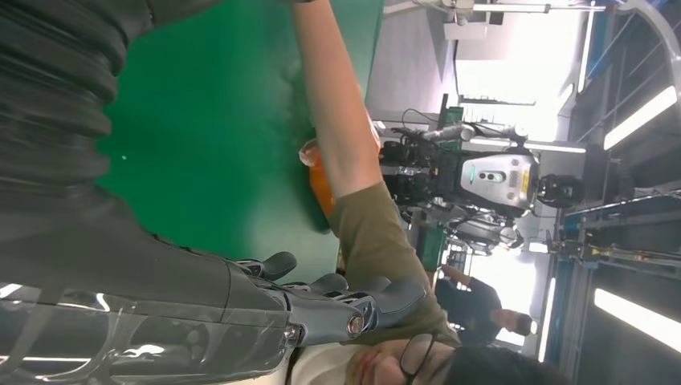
(1) By what amount is pixel (426, 230) deeper than pixel (532, 190)? Reply in plain English.
Solution: The distance from the camera to pixel (426, 230) minus the distance to pixel (532, 190) comes out to 1.3 ft.
(2) distance camera pixel (415, 175)
Reply in plain English.
Solution: In this image, the depth of pixel (415, 175) is roughly 5.4 ft.
(3) How far does pixel (417, 187) lie from the point of view of this shot? Reply in plain English.
Solution: From the lens, pixel (417, 187) is about 5.4 ft away.
(4) Report the depth value at pixel (324, 208). Reply in plain English.
Solution: The z-distance from the camera to pixel (324, 208) is 2.1 ft.
(5) Report the depth value at pixel (436, 188). Reply in plain English.
Solution: The camera sees pixel (436, 188) at a depth of 5.2 ft.
(6) depth of pixel (397, 189)
Reply in plain English.
Solution: From the lens, pixel (397, 189) is about 5.6 ft away.
